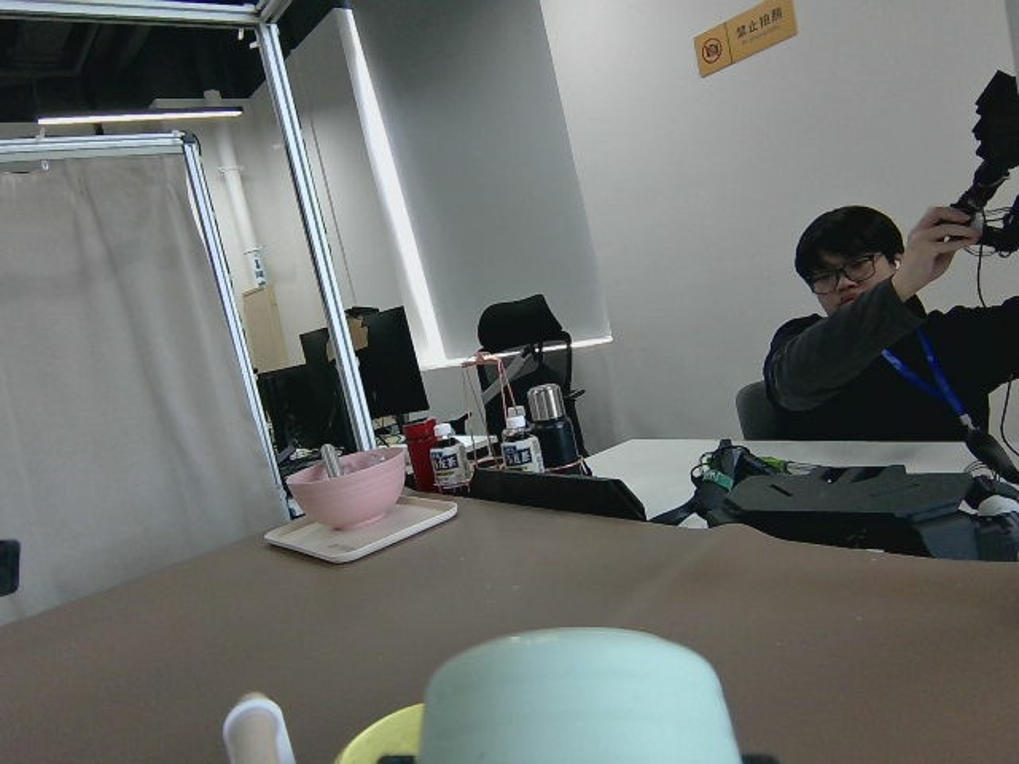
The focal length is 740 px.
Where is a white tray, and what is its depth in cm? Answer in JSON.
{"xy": [411, 516], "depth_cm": 117.5}
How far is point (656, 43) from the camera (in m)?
2.833
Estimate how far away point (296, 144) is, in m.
1.366
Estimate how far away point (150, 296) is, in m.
1.761
